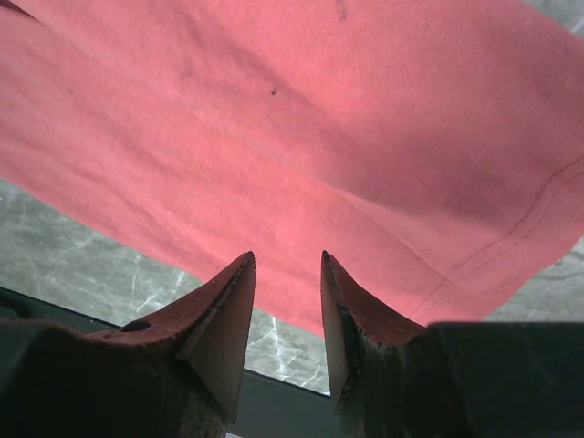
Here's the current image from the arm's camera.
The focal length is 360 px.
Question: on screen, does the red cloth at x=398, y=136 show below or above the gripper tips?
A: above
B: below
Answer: A: above

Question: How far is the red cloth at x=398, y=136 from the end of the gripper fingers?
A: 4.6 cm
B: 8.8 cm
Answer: B: 8.8 cm

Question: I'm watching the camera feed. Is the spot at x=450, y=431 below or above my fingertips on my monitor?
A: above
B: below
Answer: B: below

